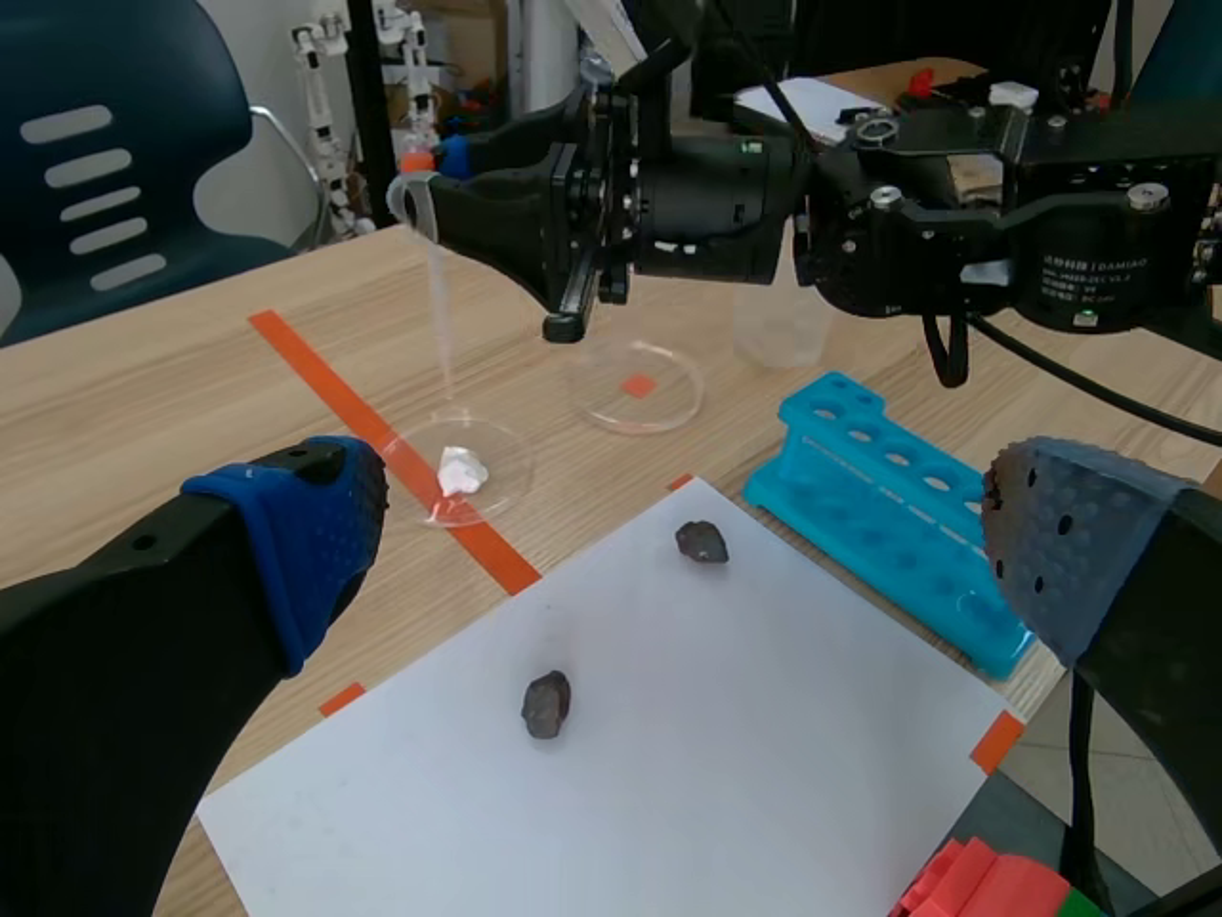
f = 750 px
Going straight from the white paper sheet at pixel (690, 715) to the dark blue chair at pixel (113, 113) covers 43.1 in.
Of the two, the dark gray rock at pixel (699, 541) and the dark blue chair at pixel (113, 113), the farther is the dark blue chair.
